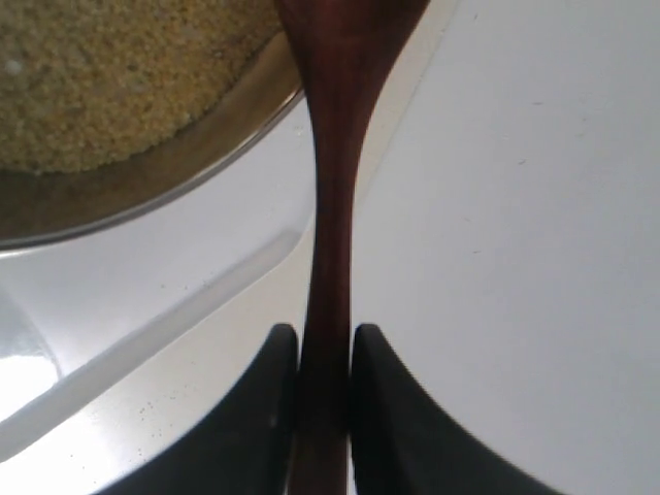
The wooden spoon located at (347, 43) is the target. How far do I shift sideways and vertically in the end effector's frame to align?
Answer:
0.005 metres to the right / 0.070 metres up
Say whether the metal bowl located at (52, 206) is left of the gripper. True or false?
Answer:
true
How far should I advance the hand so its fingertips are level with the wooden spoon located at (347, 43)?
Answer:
approximately 0.019 metres
